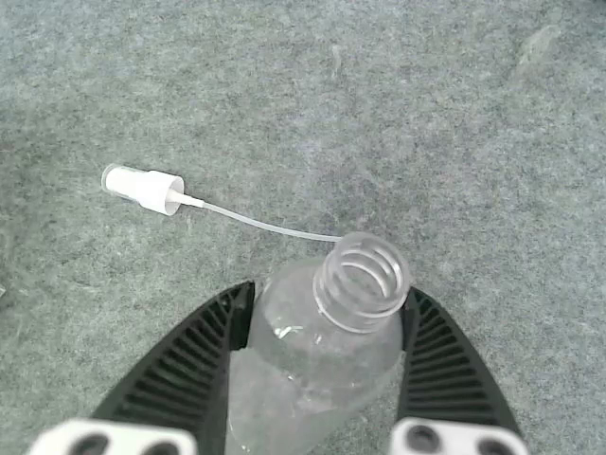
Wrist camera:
closer to viewer the held bottle at (313, 380) vs pixel (147, 181) = held bottle at (313, 380)
pixel (227, 264) z-depth (centimetres) = 26.2
which farther pixel (141, 351) vs pixel (379, 363) = pixel (141, 351)
range to pixel (174, 289) (centimetres) = 25.2
the held bottle at (313, 380) ↔ pixel (20, 425) distance (centimetres) = 18.3
